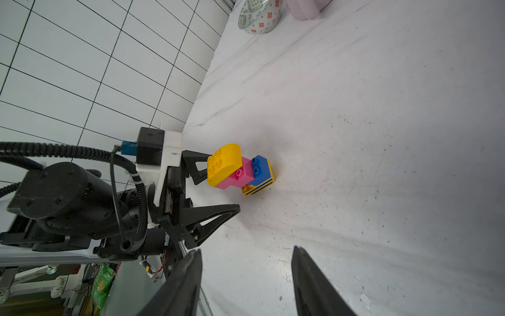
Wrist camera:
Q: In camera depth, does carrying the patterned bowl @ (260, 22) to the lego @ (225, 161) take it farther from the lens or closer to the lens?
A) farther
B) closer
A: B)
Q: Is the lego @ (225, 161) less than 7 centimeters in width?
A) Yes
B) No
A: A)
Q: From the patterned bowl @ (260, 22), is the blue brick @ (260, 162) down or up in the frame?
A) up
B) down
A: B)
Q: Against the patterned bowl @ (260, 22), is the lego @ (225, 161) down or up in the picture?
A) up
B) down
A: B)
